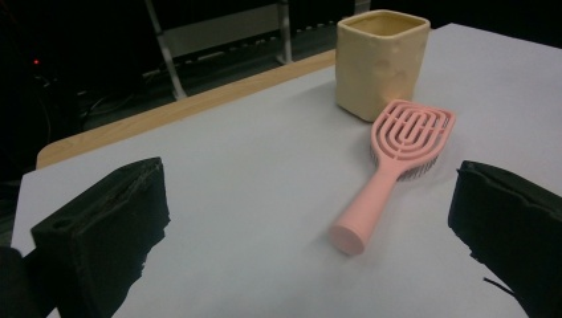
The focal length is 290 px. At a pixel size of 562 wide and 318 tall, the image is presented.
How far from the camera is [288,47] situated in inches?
72.76

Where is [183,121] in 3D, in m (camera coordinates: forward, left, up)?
(0.411, 0.140, 0.055)

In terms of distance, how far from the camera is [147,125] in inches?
17.52

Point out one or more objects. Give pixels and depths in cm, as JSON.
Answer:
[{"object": "brush", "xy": [391, 164], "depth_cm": 27.5}]

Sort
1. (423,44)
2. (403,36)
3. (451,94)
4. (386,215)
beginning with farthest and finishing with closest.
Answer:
1. (451,94)
2. (423,44)
3. (403,36)
4. (386,215)

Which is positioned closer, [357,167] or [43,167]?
[357,167]

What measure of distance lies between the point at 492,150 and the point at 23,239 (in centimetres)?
49.0

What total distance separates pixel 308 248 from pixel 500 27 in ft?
2.85

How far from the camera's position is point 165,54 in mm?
1540

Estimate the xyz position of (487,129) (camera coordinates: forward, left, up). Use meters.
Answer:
(0.341, -0.246, 0.036)

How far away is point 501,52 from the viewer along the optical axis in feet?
1.60

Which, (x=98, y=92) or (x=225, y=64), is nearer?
(x=98, y=92)

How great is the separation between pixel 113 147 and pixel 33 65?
4.878 feet

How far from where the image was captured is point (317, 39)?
2.25m

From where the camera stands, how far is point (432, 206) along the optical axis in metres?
0.27

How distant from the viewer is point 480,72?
1.455 feet

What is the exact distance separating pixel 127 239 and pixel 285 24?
6.203 feet

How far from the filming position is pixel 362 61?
32.1cm
